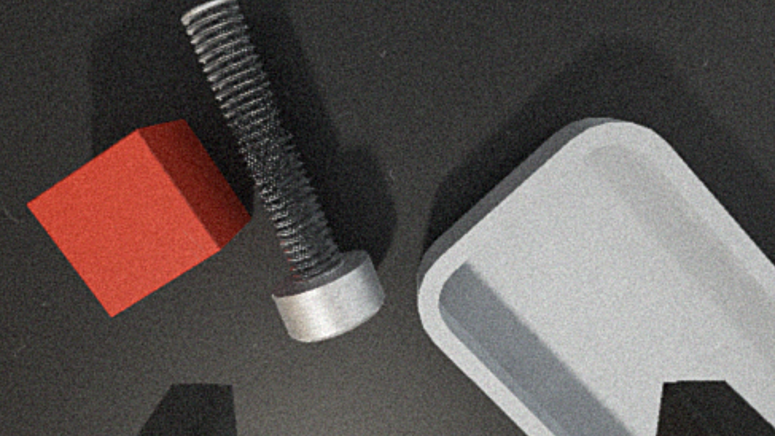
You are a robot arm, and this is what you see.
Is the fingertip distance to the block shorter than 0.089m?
no
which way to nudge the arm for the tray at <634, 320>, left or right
I'm going with right.
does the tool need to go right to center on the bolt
no
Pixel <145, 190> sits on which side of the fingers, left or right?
The answer is left.
